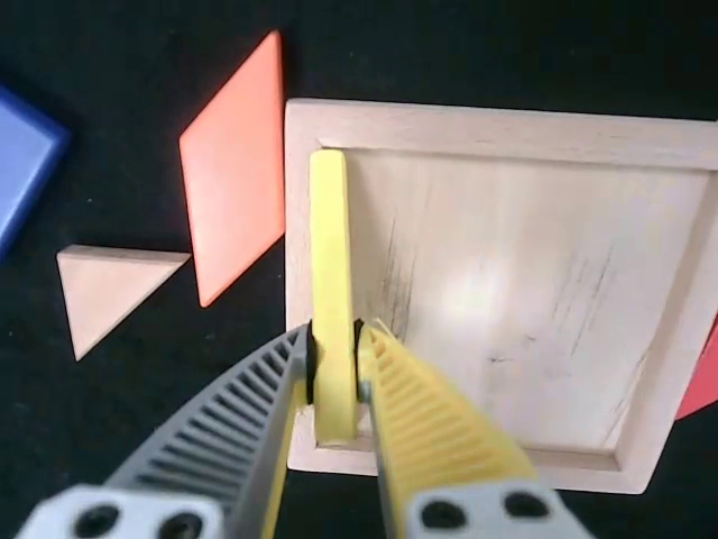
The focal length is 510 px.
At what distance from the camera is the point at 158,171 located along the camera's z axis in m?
0.13

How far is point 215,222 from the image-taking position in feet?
0.44

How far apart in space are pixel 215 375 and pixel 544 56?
0.12 metres

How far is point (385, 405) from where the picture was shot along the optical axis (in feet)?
0.33

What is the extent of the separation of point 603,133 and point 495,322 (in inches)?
2.23

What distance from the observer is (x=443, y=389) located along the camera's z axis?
0.10m

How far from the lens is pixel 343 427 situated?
0.12 m

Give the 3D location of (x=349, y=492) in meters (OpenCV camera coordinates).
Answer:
(0.001, 0.080, 0.180)

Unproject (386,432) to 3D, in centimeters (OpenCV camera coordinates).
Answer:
(0.7, 3.1, 9.3)

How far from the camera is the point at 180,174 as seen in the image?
0.427 ft

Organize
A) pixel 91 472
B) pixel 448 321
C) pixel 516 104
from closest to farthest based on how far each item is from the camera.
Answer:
pixel 516 104 < pixel 448 321 < pixel 91 472

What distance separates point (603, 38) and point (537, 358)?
0.283 ft

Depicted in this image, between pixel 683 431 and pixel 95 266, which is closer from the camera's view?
pixel 95 266

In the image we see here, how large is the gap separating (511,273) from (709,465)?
0.346 feet

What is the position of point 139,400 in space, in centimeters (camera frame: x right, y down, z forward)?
(-6.6, 4.4, 16.3)

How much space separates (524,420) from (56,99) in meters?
0.16

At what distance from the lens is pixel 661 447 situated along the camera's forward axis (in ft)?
0.53

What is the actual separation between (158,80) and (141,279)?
0.05 m

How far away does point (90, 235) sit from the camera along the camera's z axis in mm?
139

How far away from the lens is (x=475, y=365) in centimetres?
15.2

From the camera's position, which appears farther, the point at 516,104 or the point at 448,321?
the point at 448,321

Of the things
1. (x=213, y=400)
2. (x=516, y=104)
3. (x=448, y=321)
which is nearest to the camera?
(x=213, y=400)

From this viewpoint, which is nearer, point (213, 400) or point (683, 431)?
point (213, 400)
